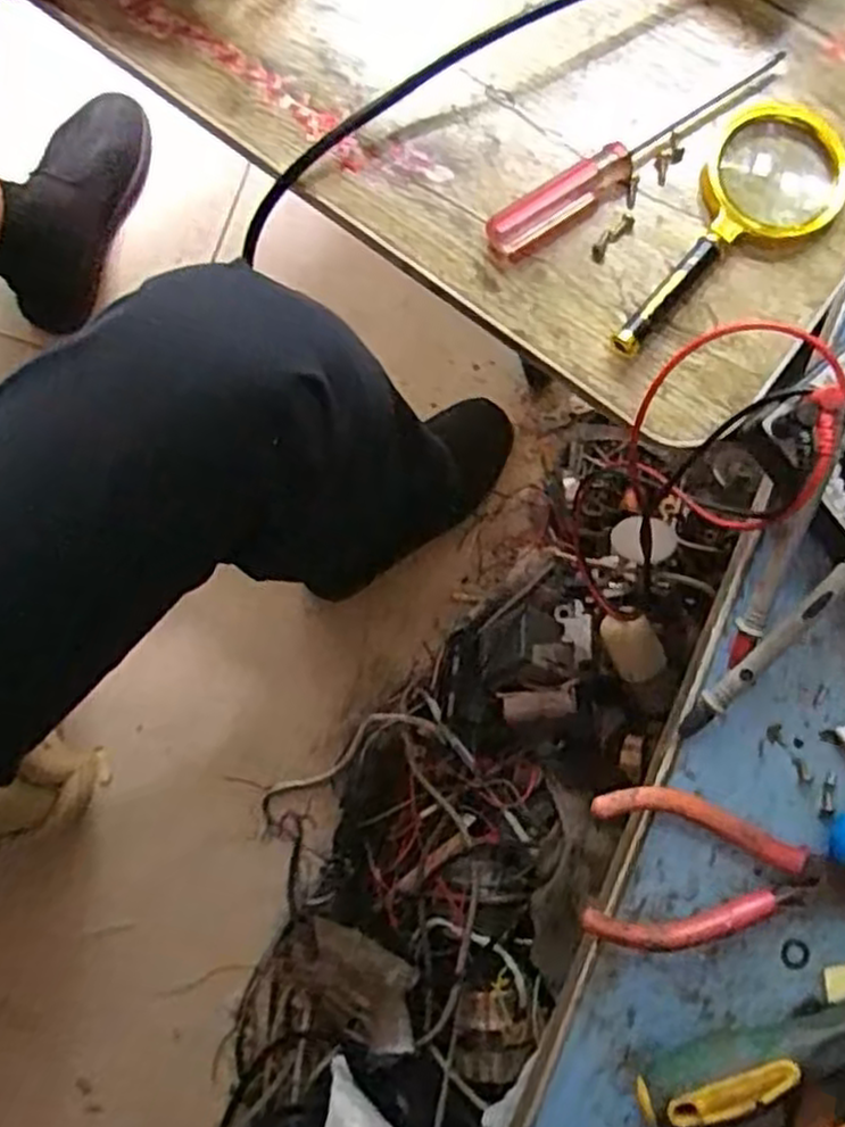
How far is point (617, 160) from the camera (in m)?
0.393
